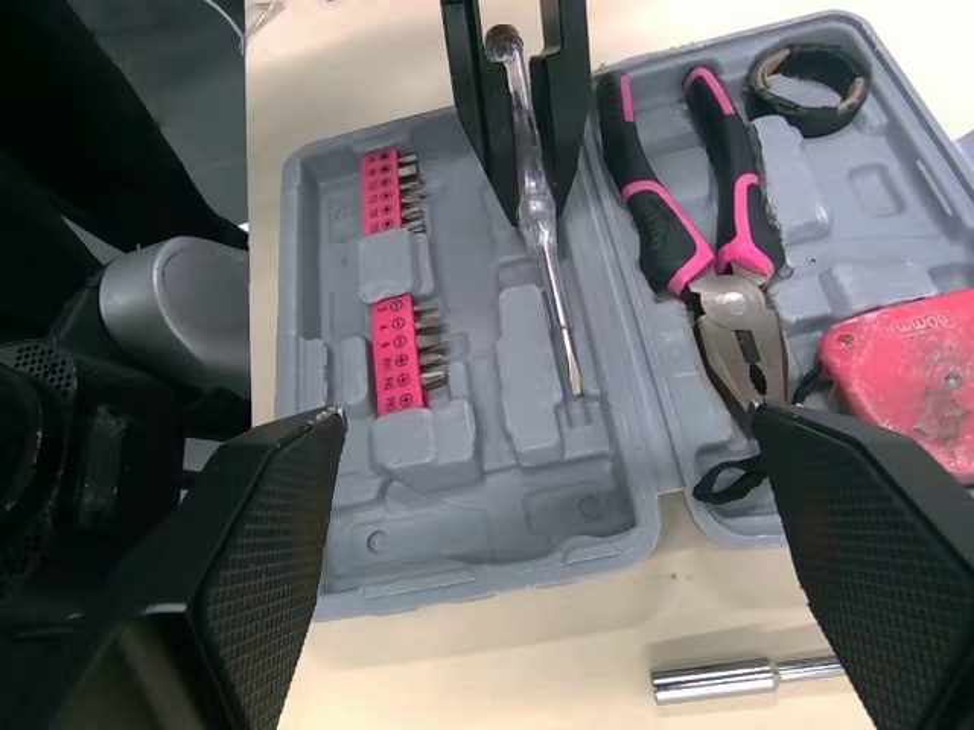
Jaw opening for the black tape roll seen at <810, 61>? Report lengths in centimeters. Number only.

4.2

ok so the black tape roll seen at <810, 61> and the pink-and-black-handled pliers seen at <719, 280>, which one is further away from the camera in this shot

black tape roll

